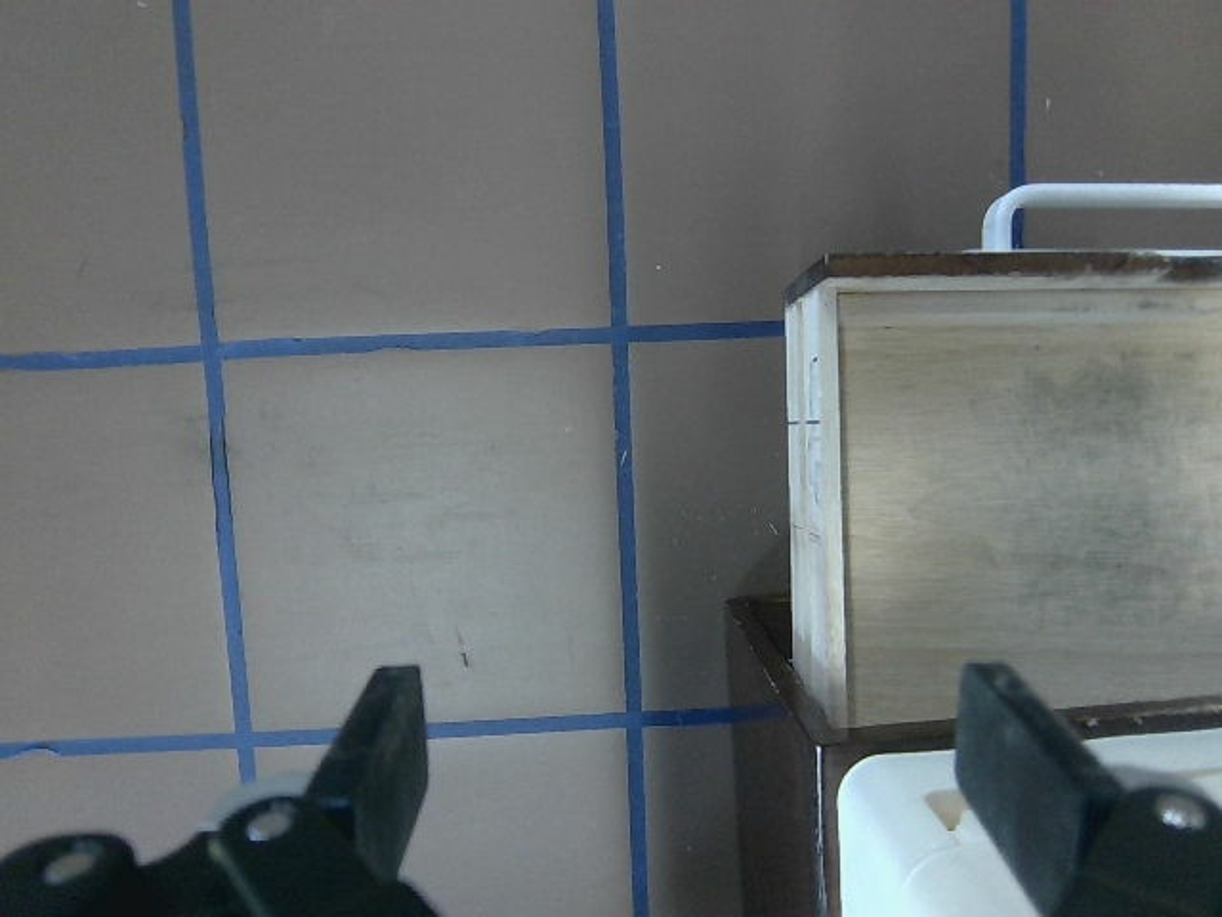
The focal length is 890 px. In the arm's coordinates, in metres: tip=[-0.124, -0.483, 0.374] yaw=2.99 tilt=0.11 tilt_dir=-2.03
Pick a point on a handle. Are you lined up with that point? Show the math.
Handle: pixel (1028, 195)
Where the gripper would land: (639, 457)
Gap right in the picture ≈ 0.164 m
Gap up in the picture ≈ 0.125 m
Picture right, in the arm's axes = (cos(yaw), sin(yaw)) = (cos(2.99), sin(2.99)) = (-0.989, 0.151)
Picture up, in the arm's axes = (-sin(yaw), cos(yaw)) = (-0.151, -0.989)
Move = gap right × picture right + gap up × picture up = 0.164 × (-0.989, 0.151) + 0.125 × (-0.151, -0.989) = (-0.181, -0.099) m
Goal = tip + move = (-0.124, -0.483) + (-0.181, -0.099) = (-0.305, -0.582) m
Length of the move = √((-0.181)² + (-0.099)²) = 0.206 m
Lined up (within 0.02 m)? 0.206 ≥ 0.02, so no
